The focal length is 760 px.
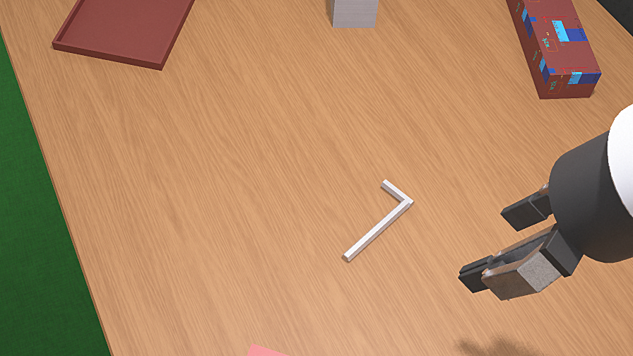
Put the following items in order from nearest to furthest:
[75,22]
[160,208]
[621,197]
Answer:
1. [621,197]
2. [160,208]
3. [75,22]

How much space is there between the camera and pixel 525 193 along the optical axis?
2.317 feet

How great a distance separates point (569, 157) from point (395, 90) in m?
0.400

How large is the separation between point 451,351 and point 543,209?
195mm

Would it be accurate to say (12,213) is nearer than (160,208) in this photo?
No

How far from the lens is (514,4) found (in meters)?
0.834

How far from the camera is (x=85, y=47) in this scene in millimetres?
774

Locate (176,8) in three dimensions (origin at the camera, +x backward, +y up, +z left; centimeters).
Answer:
(-82.5, 18.5, 15.2)

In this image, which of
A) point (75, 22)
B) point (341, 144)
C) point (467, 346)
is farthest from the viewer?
point (75, 22)

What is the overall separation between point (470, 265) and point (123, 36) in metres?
0.496

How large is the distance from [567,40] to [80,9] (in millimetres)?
514

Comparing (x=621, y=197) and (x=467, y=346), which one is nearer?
(x=621, y=197)

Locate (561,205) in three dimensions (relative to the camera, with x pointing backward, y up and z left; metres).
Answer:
(-0.378, -0.014, -0.122)

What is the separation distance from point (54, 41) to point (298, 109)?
0.261m

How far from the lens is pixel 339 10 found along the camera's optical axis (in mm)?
804

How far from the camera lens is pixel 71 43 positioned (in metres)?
0.786

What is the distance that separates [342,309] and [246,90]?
25.7 centimetres

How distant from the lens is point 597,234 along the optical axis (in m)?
0.368

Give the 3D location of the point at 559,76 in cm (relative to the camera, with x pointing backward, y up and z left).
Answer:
(-74.9, 10.0, -23.9)

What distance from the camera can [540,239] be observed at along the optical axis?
0.396 meters

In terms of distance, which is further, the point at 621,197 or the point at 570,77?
the point at 570,77

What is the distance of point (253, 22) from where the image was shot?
32.34 inches

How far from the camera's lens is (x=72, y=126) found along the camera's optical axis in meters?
0.727
